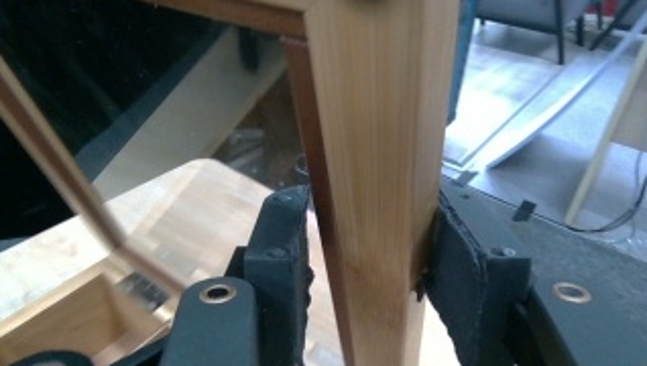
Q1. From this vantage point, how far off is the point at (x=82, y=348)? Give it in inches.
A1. Depth: 12.1 inches.

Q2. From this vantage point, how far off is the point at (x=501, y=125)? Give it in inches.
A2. Depth: 84.5 inches.

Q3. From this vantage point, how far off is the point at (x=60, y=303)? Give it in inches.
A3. Depth: 11.1 inches.

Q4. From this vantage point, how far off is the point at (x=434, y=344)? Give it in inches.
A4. Depth: 13.4 inches.

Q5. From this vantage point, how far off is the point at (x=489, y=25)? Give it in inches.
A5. Depth: 135.2 inches.

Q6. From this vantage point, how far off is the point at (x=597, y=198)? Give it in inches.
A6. Depth: 65.3 inches.

